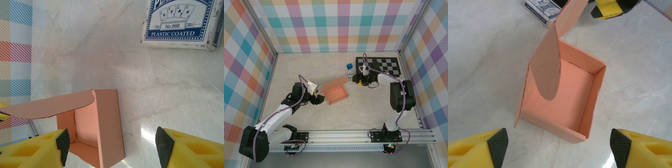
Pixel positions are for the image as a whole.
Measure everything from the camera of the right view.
<question>How far to the side of the end effector does the paper box at [563, 101] lie? (in centimetres) No need to be exact. Tell me briefly.</question>
<answer>Maybe 1 cm right.</answer>
<question>State the distance between the gripper fingertips and the lid at [547, 66]. (in centimetres) No need to be exact. Tell me briefly.</question>
<answer>Close to 5 cm.</answer>
<question>Would a 30 cm advance of the TCP along its approach vector fall short of the paper box at [563, 101]?</question>
<answer>No</answer>
